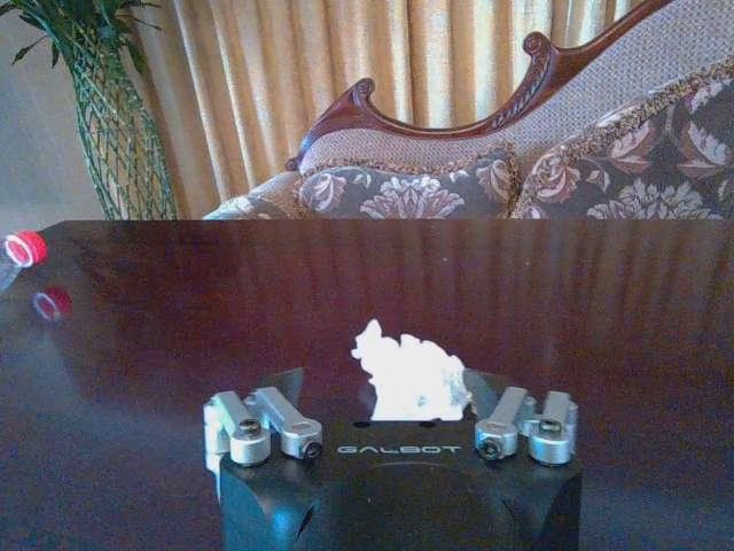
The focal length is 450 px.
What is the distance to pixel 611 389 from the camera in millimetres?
226

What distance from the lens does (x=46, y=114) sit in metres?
2.307

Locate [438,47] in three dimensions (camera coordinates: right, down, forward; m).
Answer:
(0.329, -0.982, 1.897)

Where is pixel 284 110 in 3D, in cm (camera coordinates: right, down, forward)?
(-38.3, -84.4, 225.0)

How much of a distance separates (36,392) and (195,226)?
291mm

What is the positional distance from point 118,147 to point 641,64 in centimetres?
184.3

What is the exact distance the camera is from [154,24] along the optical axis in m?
2.191

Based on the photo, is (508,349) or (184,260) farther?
(184,260)

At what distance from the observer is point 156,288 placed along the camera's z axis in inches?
15.68

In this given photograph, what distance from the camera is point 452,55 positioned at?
6.246 feet

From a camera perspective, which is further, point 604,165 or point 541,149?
point 541,149

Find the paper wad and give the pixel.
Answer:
[410,377]

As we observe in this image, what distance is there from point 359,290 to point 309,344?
74mm

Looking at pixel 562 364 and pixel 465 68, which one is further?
pixel 465 68

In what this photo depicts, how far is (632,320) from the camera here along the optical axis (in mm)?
275

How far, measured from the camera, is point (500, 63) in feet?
6.126

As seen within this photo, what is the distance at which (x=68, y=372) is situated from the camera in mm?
298

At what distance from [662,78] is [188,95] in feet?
6.859
